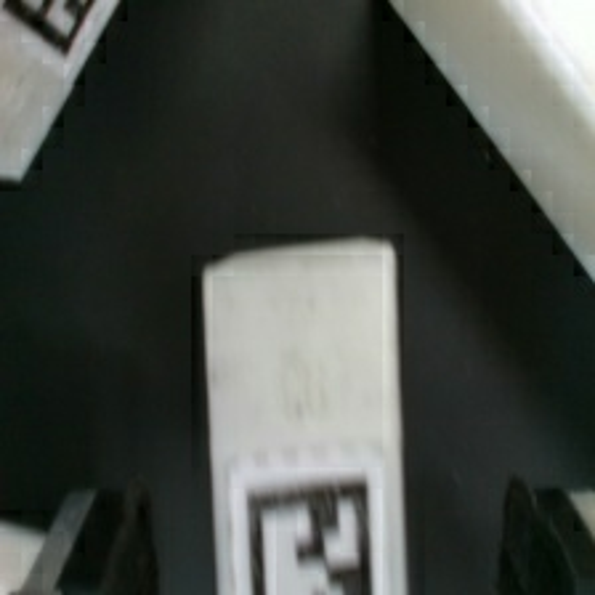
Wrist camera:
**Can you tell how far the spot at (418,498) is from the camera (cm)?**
Approximately 10.5 cm.

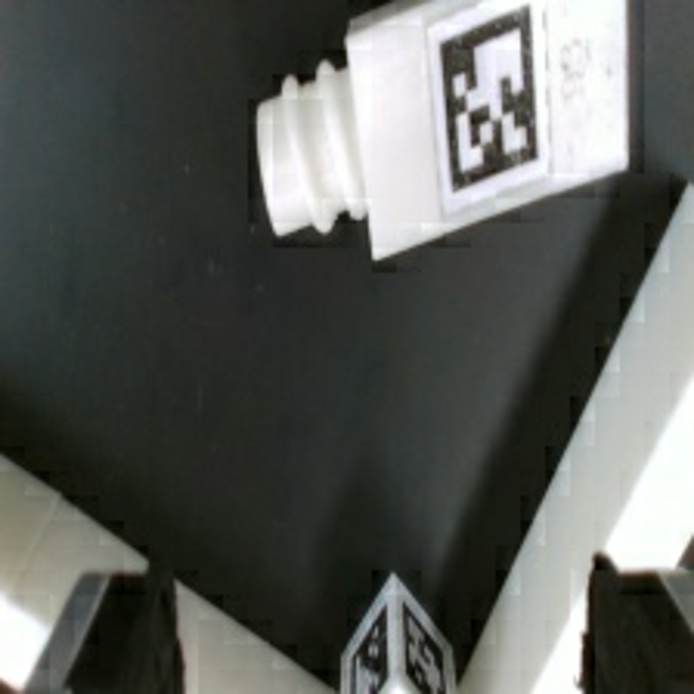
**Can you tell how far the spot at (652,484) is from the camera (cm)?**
Approximately 13.5 cm.

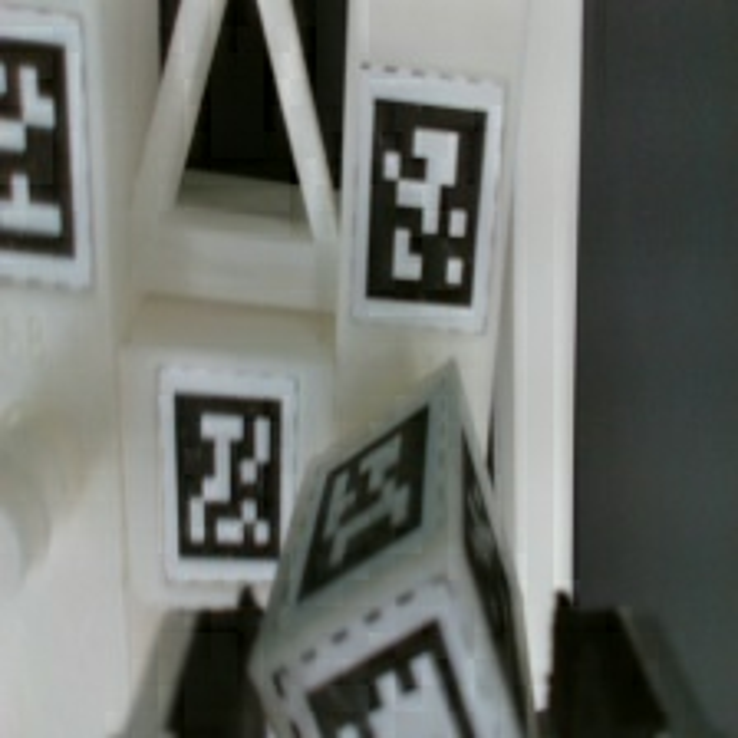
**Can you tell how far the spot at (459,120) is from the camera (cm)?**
Approximately 9.8 cm.

